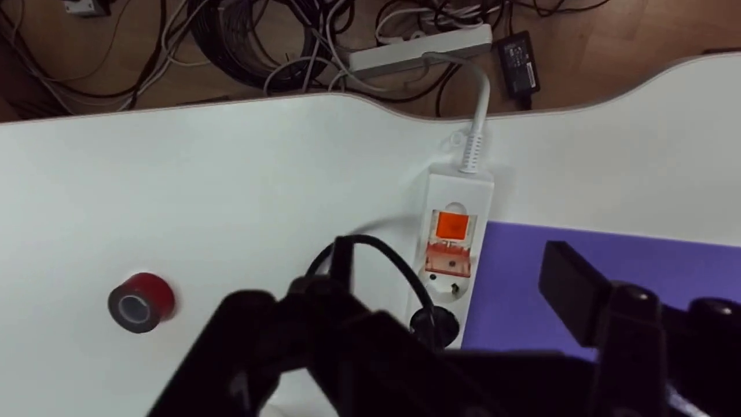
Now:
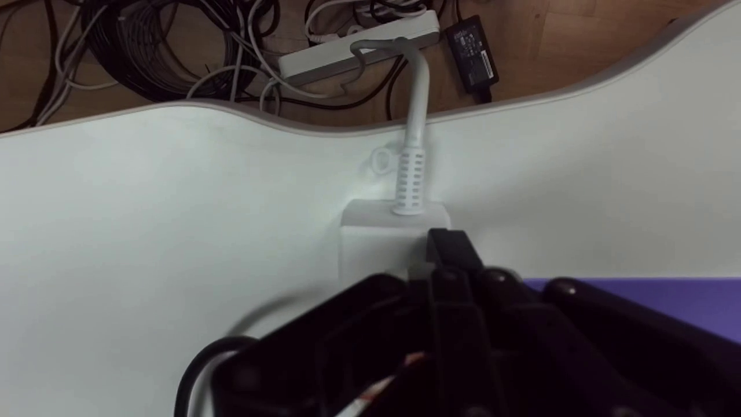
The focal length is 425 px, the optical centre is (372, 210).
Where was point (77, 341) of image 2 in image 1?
[246, 235]
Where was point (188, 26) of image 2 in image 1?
[275, 20]
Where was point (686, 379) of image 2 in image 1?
on the gripper
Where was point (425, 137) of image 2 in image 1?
[483, 128]
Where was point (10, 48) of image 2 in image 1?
[126, 25]
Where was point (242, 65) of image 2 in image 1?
[316, 56]
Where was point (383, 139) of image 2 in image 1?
[457, 127]
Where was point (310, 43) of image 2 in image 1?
[378, 43]
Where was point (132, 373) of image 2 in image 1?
[275, 261]
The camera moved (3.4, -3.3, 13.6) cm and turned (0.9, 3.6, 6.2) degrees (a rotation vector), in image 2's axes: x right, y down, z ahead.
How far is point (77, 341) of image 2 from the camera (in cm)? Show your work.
In image 1: (246, 235)
Lens distortion: small
Corrected for the turn = (246, 235) rotated by (-0.9, -3.6, -6.2) degrees = (220, 258)
Parallax in x = 220 - 77 = 143 px
Pixels from centre = 220 - 372 = -152 px
Depth = (focal length * move right - pixels from centre * move ahead) / parallax = (425 * 3.4 - (-152) * 13.6) / 143 = (1445 - (-2067.2)) / 143 = 3512.2 / 143 = 24.6 cm
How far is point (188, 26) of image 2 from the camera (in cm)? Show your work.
In image 1: (275, 20)
Lens distortion: small
Corrected for the turn = (275, 20) rotated by (-0.9, -3.6, -6.2) degrees = (227, 38)
Parallax in x = 227 - 188 = 39 px
Pixels from centre = 227 - 372 = -145 px
Depth = (focal length * move right - pixels from centre * move ahead) / parallax = (425 * 3.4 - (-145) * 13.6) / 39 = (1445 - (-1972)) / 39 = 3417 / 39 = 87.6 cm
